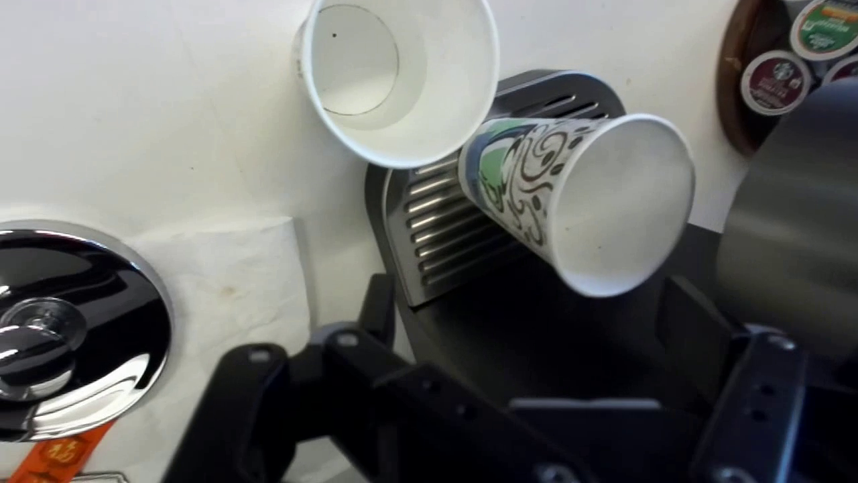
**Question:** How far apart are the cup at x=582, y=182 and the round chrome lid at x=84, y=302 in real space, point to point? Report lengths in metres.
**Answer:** 0.277 m

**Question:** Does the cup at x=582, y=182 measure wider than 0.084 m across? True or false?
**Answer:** true

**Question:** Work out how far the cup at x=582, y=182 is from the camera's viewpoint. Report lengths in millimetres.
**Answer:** 253 mm

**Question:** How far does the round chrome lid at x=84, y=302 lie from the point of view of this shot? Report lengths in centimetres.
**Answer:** 27.2 cm

